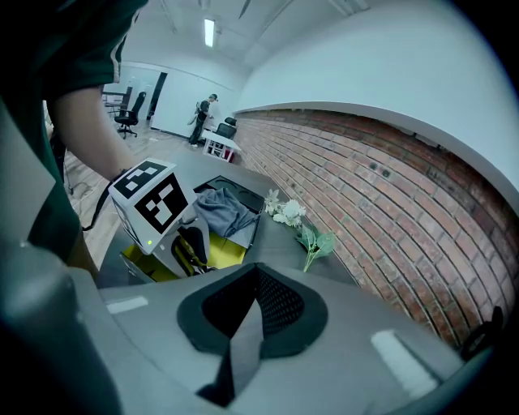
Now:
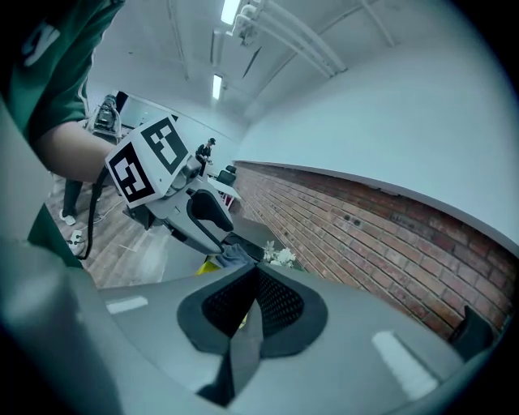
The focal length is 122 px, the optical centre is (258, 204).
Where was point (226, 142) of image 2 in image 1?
[224, 92]
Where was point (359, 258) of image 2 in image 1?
[386, 218]
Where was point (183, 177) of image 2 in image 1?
moved
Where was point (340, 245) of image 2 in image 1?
[362, 200]
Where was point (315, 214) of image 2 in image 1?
[331, 161]
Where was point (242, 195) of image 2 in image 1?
[243, 147]
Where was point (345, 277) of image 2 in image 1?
[365, 241]
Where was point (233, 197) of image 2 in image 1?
[232, 149]
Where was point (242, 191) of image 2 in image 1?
[242, 143]
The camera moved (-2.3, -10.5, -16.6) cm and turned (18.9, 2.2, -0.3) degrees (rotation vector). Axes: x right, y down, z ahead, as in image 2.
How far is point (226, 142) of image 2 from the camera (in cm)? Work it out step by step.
Same point in image 1: (224, 92)
Lens distortion: too large to triangulate
Estimated depth ≈ 396.2 cm
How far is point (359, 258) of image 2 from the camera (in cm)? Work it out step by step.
Same point in image 1: (386, 218)
Lens distortion: too large to triangulate
Estimated depth ≈ 52.3 cm
